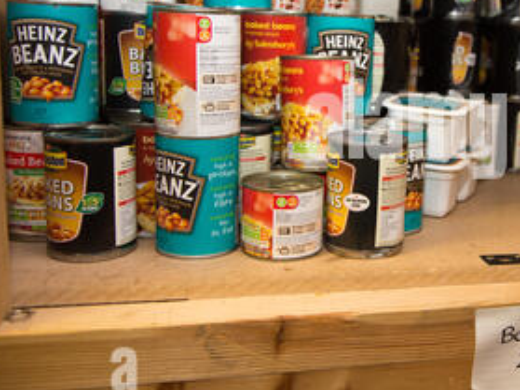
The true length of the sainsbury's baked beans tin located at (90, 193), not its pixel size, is 11 cm.
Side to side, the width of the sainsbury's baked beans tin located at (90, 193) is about 7 cm.
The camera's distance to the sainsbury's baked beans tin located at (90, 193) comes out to 85 cm.
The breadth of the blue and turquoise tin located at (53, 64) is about 8 cm.
